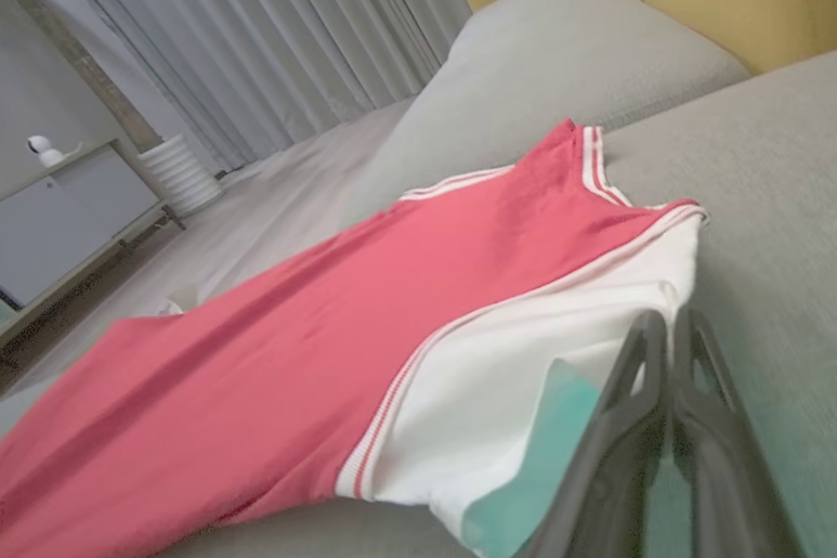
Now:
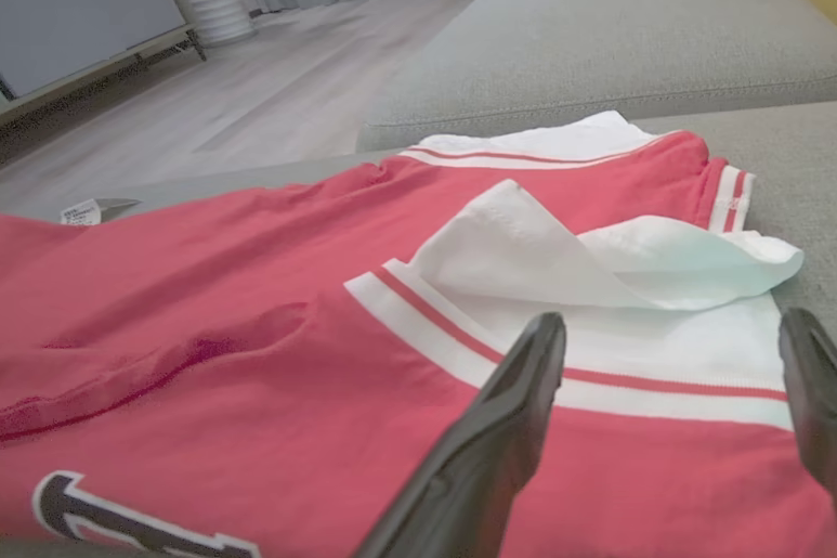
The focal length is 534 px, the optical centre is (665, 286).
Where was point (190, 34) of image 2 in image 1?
[165, 209]
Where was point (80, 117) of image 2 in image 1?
[83, 310]
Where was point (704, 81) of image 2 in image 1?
[605, 114]
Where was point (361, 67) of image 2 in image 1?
[329, 195]
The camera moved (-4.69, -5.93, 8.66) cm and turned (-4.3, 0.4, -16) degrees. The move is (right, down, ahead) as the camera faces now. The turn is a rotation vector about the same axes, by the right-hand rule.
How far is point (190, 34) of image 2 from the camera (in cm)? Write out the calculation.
Match in image 1: (165, 209)
Lens distortion: too large to triangulate
Depth by eye ≈ 230.8 cm
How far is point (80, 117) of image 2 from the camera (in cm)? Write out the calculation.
Match in image 1: (83, 310)
Lens distortion: too large to triangulate
Depth by eye ≈ 189.3 cm
